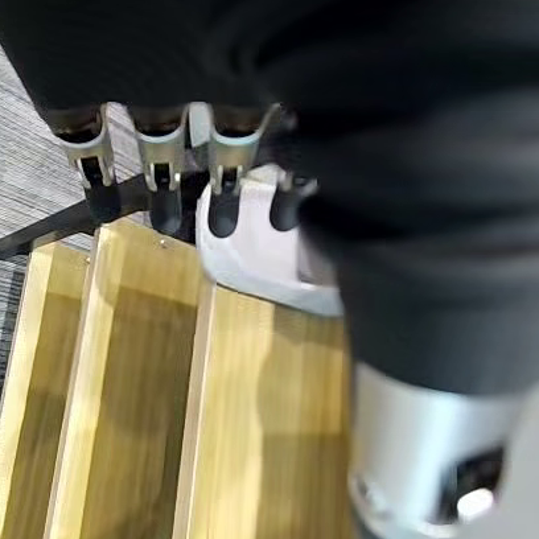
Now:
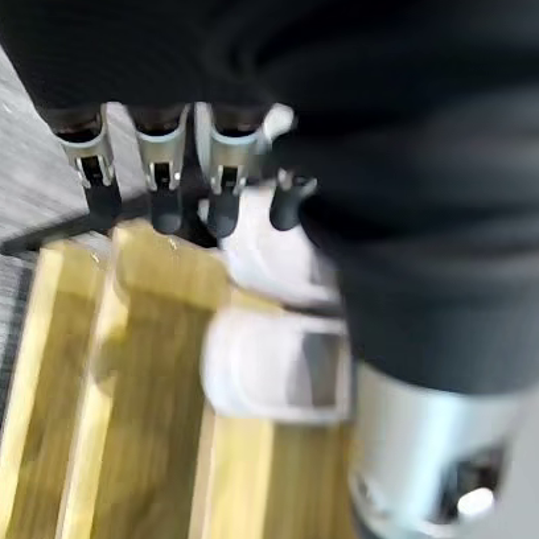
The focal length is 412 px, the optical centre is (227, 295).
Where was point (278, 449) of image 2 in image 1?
[272, 459]
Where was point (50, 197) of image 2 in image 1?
[43, 198]
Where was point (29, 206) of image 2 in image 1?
[21, 208]
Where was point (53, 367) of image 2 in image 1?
[45, 373]
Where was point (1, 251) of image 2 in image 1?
out of view
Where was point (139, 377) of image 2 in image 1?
[128, 382]
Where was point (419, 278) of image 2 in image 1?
on the gripper
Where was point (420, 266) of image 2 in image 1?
on the gripper
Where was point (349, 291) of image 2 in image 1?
on the gripper
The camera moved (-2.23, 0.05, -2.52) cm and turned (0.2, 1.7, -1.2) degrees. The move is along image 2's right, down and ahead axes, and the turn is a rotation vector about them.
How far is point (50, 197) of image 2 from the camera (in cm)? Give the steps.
Match in image 1: (43, 198)
Lens distortion: small
With the camera's turn undone = (43, 198) rotated by (-0.2, -1.7, 1.2) degrees = (30, 194)
Parallax in x = 30 - 50 = -20 px
Pixels from centre = 30 - 227 = -197 px
Depth = (focal length * move right - pixels from centre * move ahead) / parallax = (412 * (-2.23) - (-197) * (-2.52)) / (-20) = (-918.76 - 496.44) / (-20) = -1415.2 / (-20) = 70.8 cm
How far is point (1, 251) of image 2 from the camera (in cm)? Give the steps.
Match in image 1: out of view, so can't triangulate
Depth: about 63.8 cm
